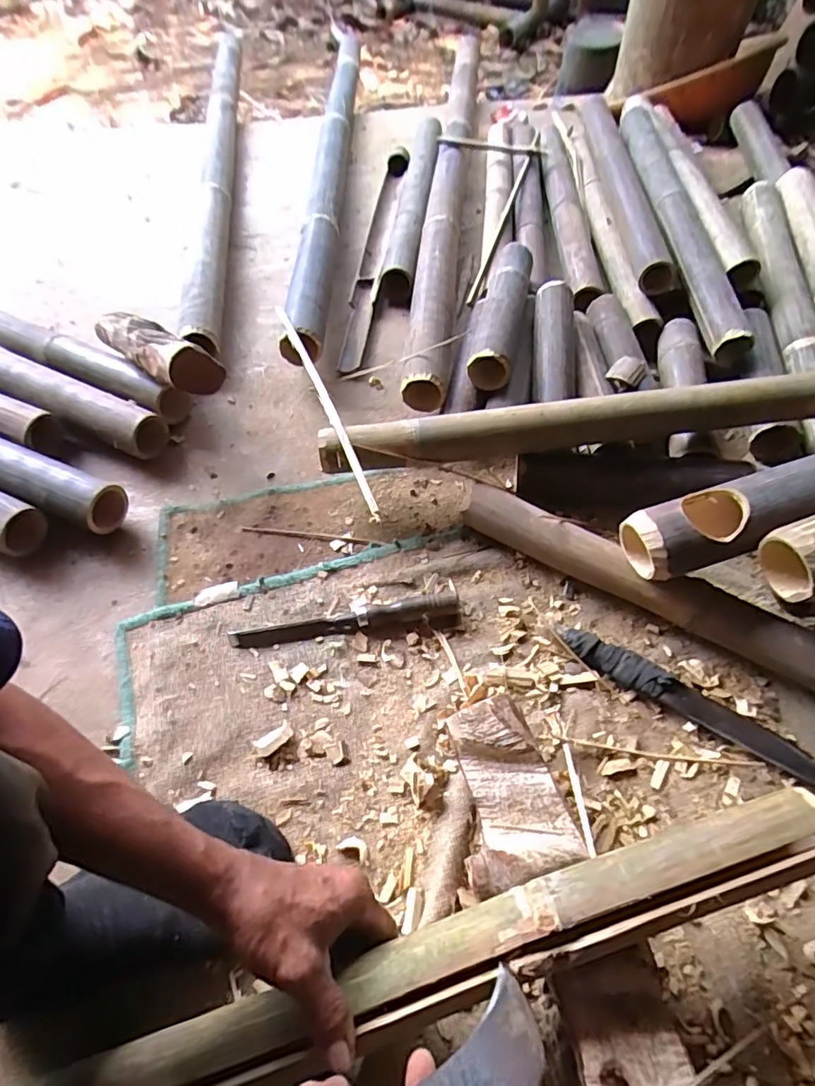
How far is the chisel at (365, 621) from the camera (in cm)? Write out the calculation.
Endpoints: (231, 645), (460, 608)
Real span ≈ 24.9 cm
Apparent span = √((460 - 231)² + (645 - 608)²) = 232 px
Focal length ≈ 550 px
Distance from the camera = focal length · real span / apparent span = 550 · 24.9 / 232 = 59.0 cm
